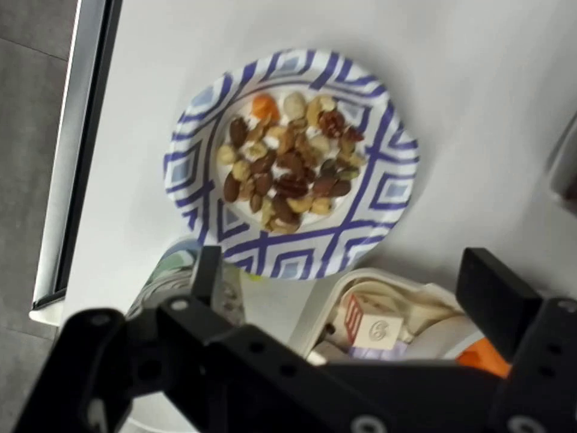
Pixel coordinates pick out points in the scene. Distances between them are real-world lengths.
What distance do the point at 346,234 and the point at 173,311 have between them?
8.20 inches

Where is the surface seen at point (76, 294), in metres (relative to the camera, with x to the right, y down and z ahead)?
(-0.174, 0.064, 0.350)

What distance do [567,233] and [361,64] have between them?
0.21 meters

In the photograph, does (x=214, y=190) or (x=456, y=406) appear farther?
(x=214, y=190)

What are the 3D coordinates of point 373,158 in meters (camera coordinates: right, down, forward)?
(0.055, -0.038, 0.295)

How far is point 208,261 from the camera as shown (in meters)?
0.14

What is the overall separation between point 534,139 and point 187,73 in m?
0.24

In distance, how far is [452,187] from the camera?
12.91 inches

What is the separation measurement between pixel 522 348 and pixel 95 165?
287 mm

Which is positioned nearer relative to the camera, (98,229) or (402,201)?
(402,201)

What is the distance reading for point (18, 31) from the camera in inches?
41.79

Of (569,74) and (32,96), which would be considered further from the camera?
(32,96)

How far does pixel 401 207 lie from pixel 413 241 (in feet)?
0.21

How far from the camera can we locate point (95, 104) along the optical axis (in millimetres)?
311

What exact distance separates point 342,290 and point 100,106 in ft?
0.73

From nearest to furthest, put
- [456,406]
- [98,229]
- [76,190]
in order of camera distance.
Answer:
[456,406] → [98,229] → [76,190]

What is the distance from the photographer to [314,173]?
0.30 meters

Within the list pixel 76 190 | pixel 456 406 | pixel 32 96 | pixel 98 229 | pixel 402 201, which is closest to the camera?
pixel 456 406

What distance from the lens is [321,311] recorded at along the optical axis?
344mm

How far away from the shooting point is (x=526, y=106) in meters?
0.31

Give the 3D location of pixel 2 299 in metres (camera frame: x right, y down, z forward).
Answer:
(-0.940, 0.272, 1.387)

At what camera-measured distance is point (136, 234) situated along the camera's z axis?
330 mm

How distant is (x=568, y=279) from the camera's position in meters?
0.37
